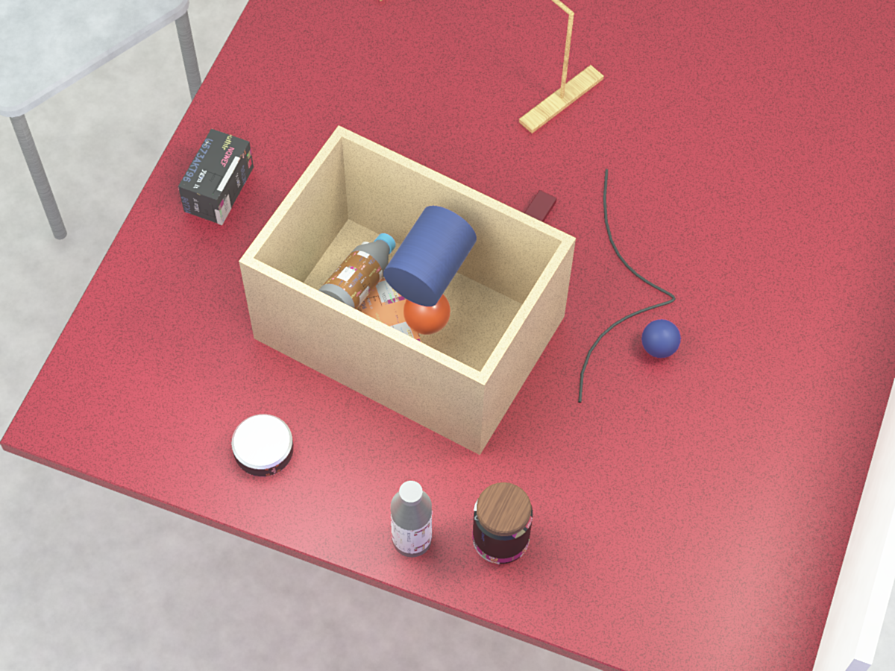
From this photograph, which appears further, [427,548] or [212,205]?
[212,205]

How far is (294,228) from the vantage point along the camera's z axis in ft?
7.647

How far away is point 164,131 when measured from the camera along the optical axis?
3593 millimetres

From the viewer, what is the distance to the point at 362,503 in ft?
7.561

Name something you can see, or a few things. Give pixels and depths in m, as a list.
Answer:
- ball [661, 338]: 2.375 m

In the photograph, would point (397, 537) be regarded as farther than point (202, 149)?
No

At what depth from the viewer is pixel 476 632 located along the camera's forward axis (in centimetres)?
305.7

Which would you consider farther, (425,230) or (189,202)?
(189,202)

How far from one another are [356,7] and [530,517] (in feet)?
3.236

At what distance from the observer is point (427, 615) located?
10.078 feet

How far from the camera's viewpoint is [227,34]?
3723 millimetres

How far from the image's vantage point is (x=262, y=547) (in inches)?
123.35

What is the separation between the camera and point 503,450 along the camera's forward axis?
2346mm

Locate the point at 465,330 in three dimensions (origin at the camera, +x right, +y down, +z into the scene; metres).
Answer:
(0.026, -0.007, 2.435)

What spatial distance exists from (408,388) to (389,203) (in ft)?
0.990

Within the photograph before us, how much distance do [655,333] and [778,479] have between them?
270 mm

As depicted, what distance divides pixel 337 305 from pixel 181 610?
1.086 metres

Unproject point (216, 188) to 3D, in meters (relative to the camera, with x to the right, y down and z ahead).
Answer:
(-0.346, -0.220, 2.469)
